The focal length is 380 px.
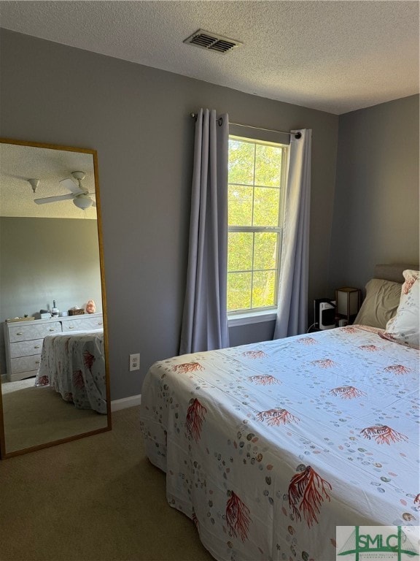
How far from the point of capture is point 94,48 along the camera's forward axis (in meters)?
2.29

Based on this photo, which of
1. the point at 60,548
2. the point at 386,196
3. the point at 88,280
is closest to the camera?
the point at 60,548

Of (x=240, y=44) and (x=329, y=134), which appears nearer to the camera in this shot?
(x=240, y=44)

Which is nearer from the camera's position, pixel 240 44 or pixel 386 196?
pixel 240 44

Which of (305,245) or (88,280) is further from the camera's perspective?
(305,245)

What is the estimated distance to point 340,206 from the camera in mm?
3625

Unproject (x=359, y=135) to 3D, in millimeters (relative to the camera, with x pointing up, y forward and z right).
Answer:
(1302, 3398, 1348)

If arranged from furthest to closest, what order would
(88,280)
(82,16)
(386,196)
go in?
(386,196)
(88,280)
(82,16)

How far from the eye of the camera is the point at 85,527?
67.1 inches

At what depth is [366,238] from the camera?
3.41 meters

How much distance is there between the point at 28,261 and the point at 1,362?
0.61m

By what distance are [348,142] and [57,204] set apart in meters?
2.64

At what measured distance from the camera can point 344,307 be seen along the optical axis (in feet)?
11.2

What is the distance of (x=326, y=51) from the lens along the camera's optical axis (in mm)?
2273

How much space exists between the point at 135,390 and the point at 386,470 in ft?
6.51

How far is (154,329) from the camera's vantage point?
112 inches

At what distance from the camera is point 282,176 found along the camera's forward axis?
135 inches

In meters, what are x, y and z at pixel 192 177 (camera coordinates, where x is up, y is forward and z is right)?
(0.76, 2.79, -0.13)

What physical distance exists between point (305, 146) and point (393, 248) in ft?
3.76

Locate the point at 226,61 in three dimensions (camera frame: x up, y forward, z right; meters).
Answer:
(1.42, 2.45, 0.11)

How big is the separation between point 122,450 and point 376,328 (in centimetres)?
201

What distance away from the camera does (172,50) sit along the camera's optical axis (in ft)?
7.55

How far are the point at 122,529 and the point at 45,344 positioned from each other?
3.79 ft
